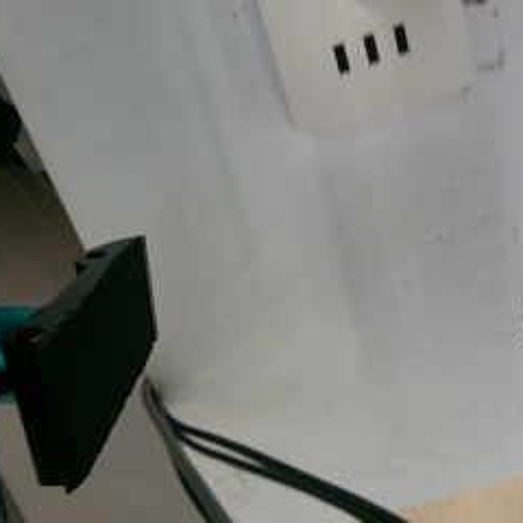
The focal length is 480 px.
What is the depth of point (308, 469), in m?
0.324
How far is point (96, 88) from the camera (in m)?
0.240
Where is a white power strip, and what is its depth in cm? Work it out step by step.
Pixel: (373, 55)
Opposite edges: (277, 66), (469, 66)
Size in pixels = 469 - 277 = 192 px
True size ≈ 8.8 cm
Depth = focal length · true size / size in pixels = 480 · 8.8 / 192 = 22.0 cm
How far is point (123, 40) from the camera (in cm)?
23.3
